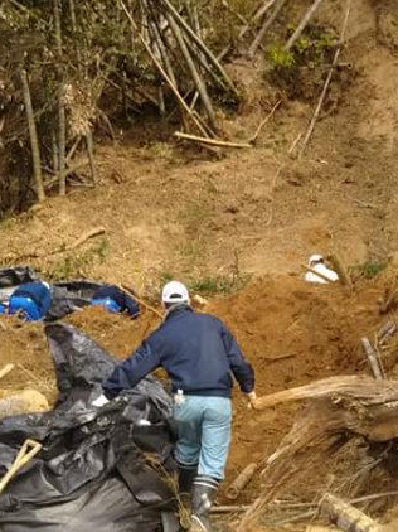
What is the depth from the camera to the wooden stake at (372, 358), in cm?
592.6
